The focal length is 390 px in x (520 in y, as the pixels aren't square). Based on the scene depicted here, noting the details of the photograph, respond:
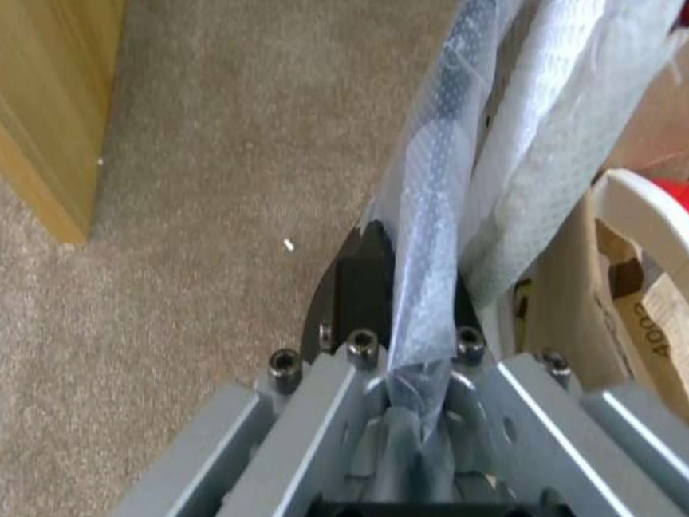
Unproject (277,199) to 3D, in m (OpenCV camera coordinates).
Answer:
(-0.070, -0.047, 0.407)

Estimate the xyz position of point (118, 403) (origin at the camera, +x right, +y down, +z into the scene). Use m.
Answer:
(-0.187, 0.090, 0.324)

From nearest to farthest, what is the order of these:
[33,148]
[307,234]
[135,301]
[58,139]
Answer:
[33,148]
[58,139]
[135,301]
[307,234]

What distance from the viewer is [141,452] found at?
316 mm

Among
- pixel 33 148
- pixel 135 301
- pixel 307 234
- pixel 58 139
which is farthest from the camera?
pixel 307 234

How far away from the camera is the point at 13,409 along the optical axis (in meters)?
0.311

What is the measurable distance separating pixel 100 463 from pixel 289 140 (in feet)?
0.936

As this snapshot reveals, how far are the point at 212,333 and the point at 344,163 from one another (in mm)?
194

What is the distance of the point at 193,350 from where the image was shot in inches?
13.64

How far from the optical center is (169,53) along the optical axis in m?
0.444

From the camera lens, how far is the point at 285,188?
1.351 ft

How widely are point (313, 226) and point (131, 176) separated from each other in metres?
0.183

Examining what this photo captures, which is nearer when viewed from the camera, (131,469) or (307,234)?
(131,469)

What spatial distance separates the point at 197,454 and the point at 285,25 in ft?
1.588

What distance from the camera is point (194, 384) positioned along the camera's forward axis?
338mm

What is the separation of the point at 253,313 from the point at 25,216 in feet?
0.720

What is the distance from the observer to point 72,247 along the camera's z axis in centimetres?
35.8

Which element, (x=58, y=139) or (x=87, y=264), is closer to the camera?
(x=58, y=139)

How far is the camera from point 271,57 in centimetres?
46.6

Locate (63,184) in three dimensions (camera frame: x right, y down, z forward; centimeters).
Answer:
(-23.2, -4.6, 32.1)

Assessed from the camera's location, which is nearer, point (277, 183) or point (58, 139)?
point (58, 139)

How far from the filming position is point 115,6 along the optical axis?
426 millimetres

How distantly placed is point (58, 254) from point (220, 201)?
0.146m
